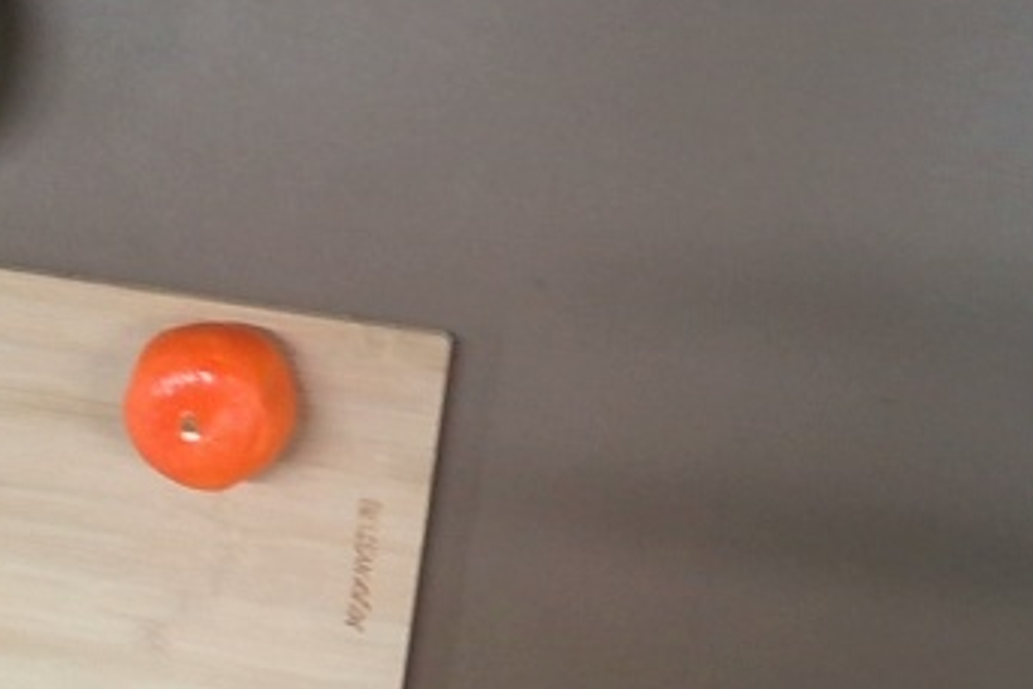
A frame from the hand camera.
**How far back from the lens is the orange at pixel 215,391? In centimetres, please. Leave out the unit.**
49.9

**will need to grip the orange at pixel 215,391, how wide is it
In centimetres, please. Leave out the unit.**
7.5

